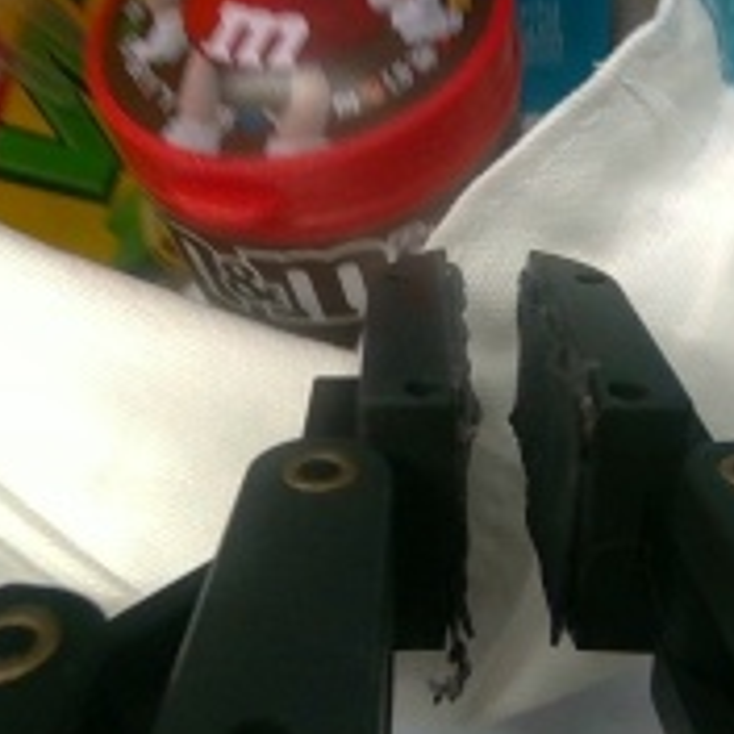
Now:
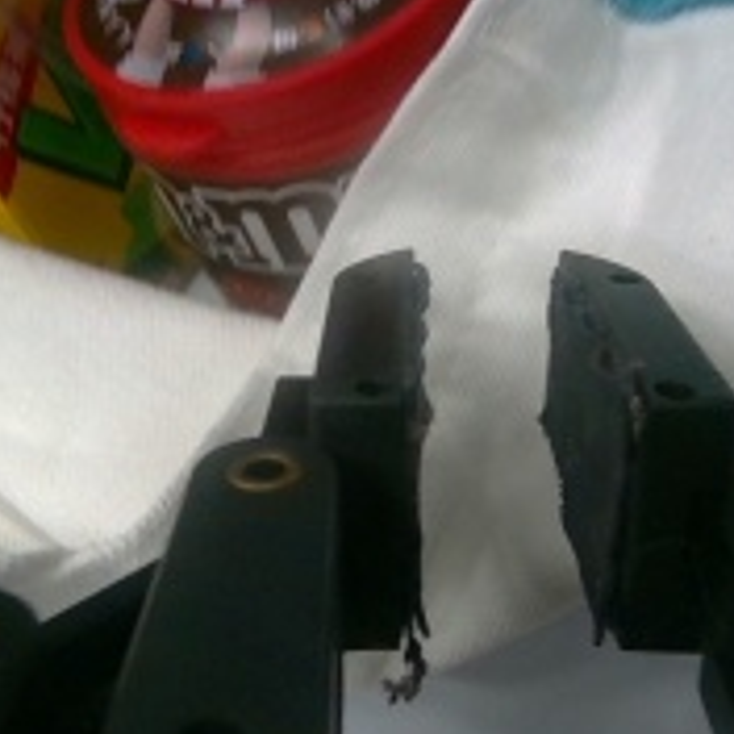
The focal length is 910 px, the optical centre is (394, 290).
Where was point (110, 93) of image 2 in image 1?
[147, 152]
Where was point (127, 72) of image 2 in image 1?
[176, 139]
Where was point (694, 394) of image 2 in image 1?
on the gripper
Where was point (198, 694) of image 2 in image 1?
on the gripper
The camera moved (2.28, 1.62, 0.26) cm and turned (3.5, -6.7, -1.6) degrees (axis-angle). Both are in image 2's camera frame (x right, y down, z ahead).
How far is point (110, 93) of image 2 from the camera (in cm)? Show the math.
Same point in image 1: (147, 152)
Lens distortion: small
Without the rotation = (147, 152) rotated by (-3.5, 6.7, 1.6) degrees = (263, 206)
Shift in x = 263 - 110 = 153 px
Pixels from centre = 263 - 394 = -131 px
Depth = (focal length · move right - pixels from centre · move ahead) / shift = (910 · 2.28 - (-131) · 0.26) / 153 = (2074.8 - (-34.06)) / 153 = 2108.86 / 153 = 13.8 cm
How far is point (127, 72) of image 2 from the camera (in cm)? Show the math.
Same point in image 1: (176, 139)
Lens distortion: small
Without the rotation = (176, 139) rotated by (-3.5, 6.7, 1.6) degrees = (291, 194)
Shift in x = 291 - 127 = 164 px
Pixels from centre = 291 - 394 = -103 px
Depth = (focal length · move right - pixels from centre · move ahead) / shift = (910 · 2.28 - (-103) · 0.26) / 164 = (2074.8 - (-26.78)) / 164 = 2101.58 / 164 = 12.8 cm
